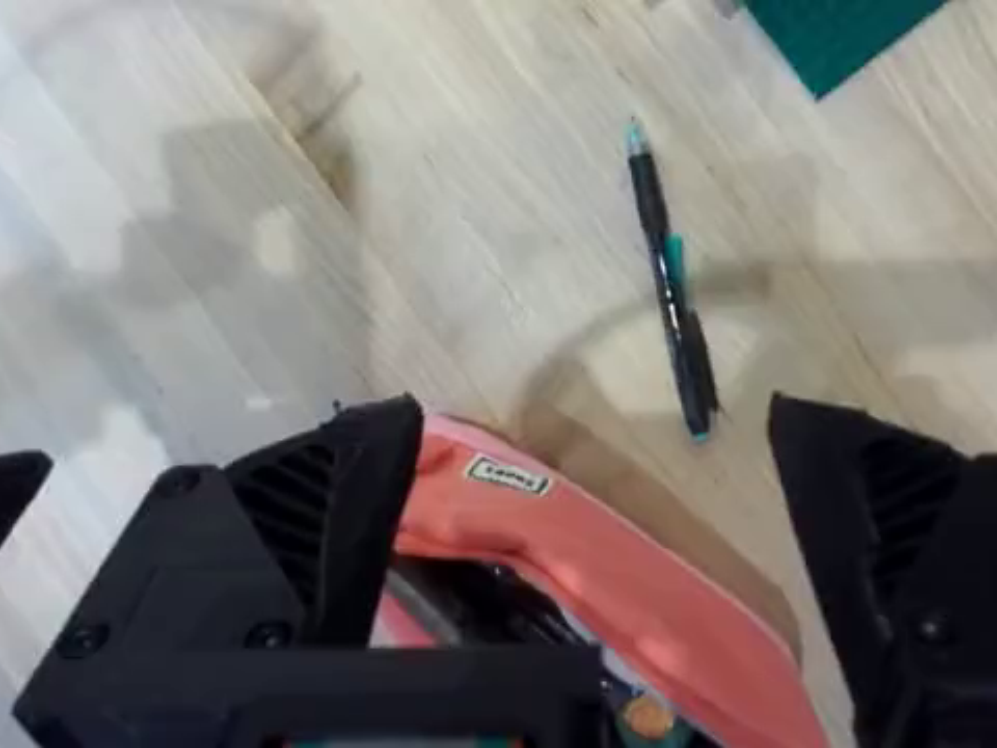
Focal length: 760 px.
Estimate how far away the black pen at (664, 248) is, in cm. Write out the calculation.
Real size ≈ 14.6 cm
Endpoints: (636, 118), (706, 434)
Size in the image = √((706 − 636)² + (434 − 118)²) = 324 px
Depth = focal length × real size ÷ size in the image = 760 × 14.6 ÷ 324 = 34.2 cm
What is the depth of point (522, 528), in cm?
29.0
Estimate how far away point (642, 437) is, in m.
0.356
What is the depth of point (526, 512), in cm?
30.3
